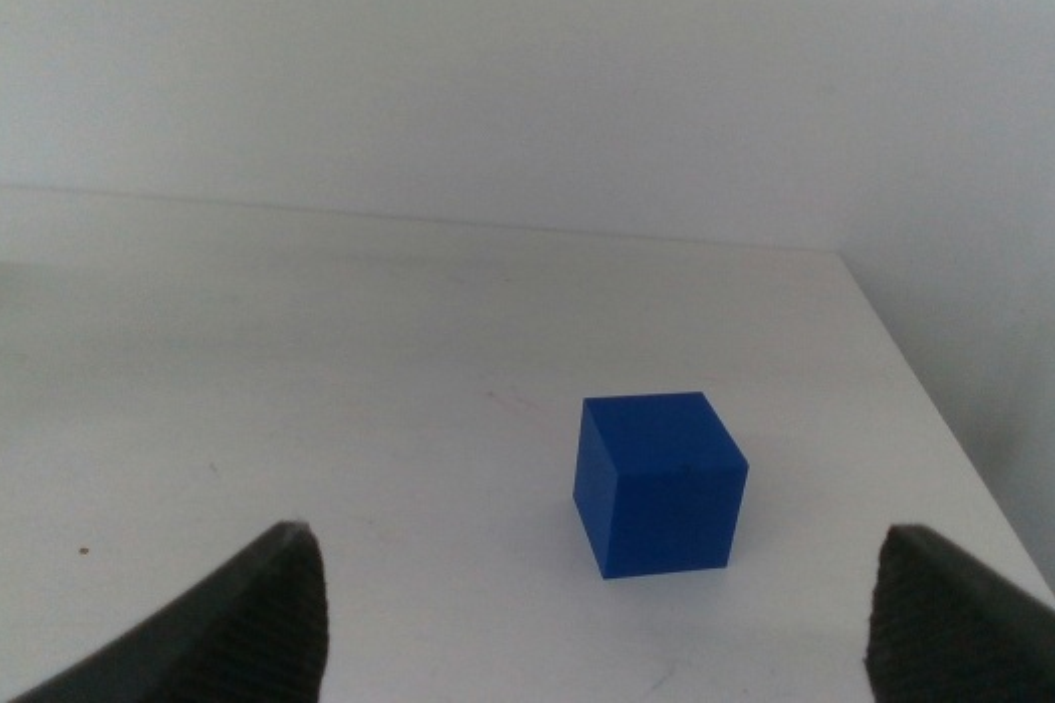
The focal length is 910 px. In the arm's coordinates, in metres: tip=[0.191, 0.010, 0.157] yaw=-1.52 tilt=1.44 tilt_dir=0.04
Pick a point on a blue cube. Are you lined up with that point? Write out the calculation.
Blue cube: at (658, 481)
Going straight down, the gripper lands: below the image
Error right in the image ≈ 0.041 m
Error up in the image ≈ 0.174 m
Image right, in the arm's axes = (cos(yaw), sin(yaw)) = (cos(-1.52), sin(-1.52)) = (0.051, -0.999)
Image up, in the arm's axes = (-sin(yaw), cos(yaw)) = (0.999, 0.051)
Move = error right × image right + error up × image up = 0.041 × (0.051, -0.999) + 0.174 × (0.999, 0.051) = (0.176, -0.032) m
New position = tip + move = (0.191, 0.010) + (0.176, -0.032) = (0.367, -0.022) m
Distance to move = √(0.176² + (-0.032)²) = 0.179 m
Lined up (within 0.02 m)? 0.179 ≥ 0.02, so no
